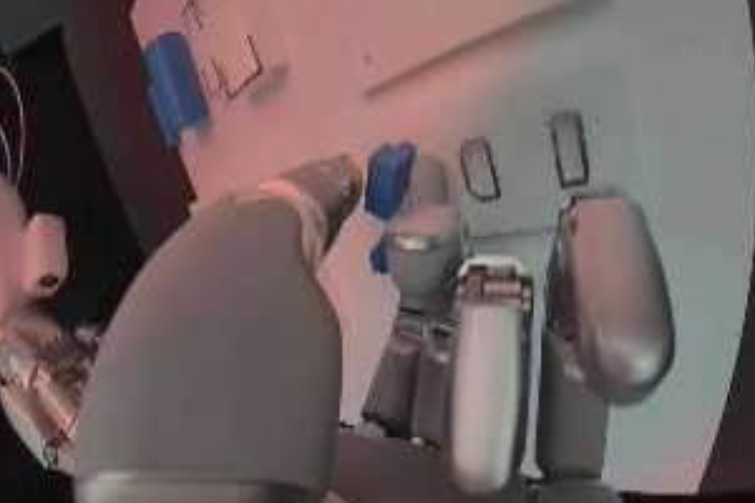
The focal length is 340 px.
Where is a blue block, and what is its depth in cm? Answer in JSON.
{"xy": [174, 86], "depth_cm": 22.4}
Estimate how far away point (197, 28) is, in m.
0.202
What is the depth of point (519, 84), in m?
0.115
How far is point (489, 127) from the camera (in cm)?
12.8
